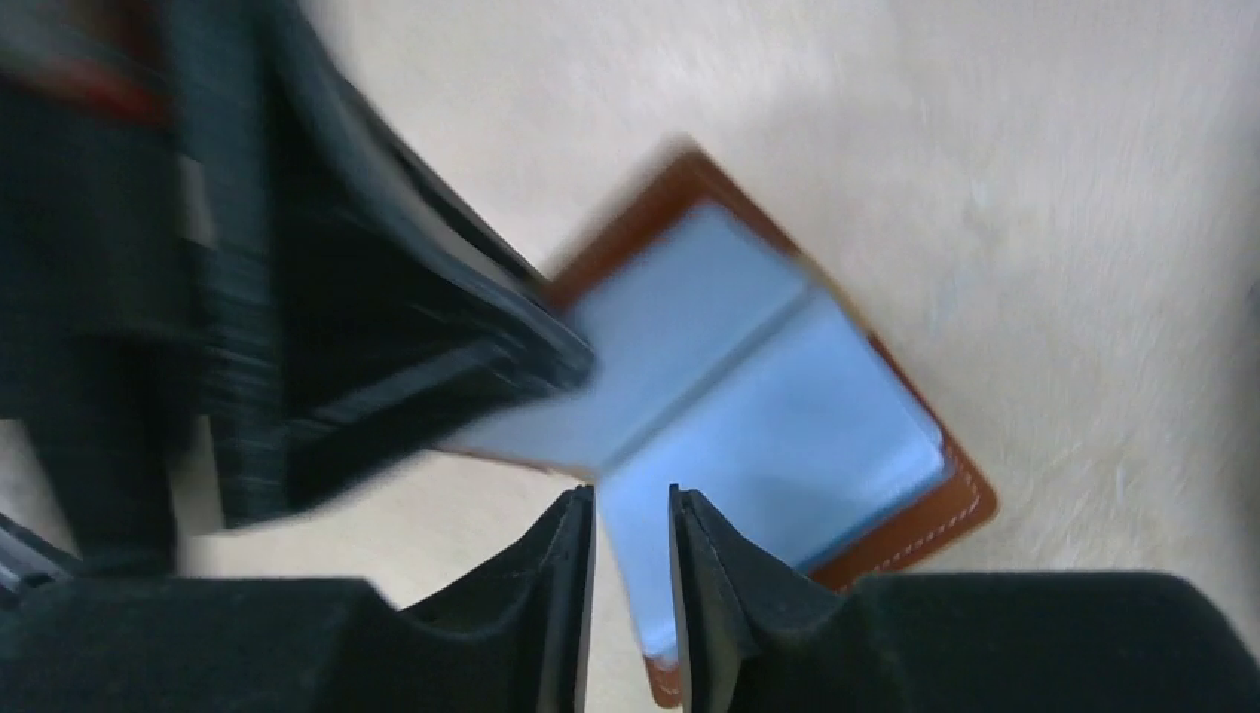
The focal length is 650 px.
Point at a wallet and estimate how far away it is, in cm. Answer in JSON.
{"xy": [749, 401], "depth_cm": 18.4}
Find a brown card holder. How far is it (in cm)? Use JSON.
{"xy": [947, 513], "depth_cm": 14.2}
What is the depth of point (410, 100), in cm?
24.8
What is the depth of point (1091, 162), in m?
0.162
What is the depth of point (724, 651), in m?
0.065
